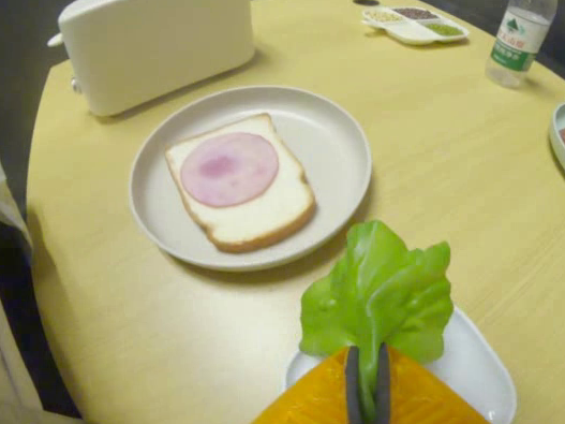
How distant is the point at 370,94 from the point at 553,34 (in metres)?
0.473

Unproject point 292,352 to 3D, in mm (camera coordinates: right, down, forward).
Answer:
(2, 108, 220)

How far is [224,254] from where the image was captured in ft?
0.847

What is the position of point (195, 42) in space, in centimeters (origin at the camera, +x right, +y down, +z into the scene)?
(-11.1, -21.5, 34.9)

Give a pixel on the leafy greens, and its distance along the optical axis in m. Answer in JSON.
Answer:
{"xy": [378, 293], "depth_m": 0.140}

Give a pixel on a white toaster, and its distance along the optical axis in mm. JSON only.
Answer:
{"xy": [158, 35], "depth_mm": 317}

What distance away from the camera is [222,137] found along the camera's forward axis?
30.7cm

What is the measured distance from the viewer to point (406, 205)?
284mm

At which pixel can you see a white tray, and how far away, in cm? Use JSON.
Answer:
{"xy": [476, 367], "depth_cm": 18.7}

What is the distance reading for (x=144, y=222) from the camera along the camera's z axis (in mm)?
256

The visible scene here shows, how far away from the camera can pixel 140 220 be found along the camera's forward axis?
9.96 inches

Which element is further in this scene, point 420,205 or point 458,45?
point 458,45

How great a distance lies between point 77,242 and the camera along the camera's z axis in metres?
0.291

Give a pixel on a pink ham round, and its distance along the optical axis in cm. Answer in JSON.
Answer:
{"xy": [229, 169], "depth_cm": 28.6}

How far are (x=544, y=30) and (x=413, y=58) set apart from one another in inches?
7.63

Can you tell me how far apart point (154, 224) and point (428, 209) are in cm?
22.7

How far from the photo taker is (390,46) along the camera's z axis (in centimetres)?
45.5

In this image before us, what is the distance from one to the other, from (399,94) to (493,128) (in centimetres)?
12.1

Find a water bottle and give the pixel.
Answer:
(523,26)

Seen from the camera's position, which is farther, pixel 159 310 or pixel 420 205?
pixel 420 205

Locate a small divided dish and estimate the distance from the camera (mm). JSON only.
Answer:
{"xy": [415, 26], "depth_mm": 472}

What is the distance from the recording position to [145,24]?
11.67 inches

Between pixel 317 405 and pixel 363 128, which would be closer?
pixel 317 405
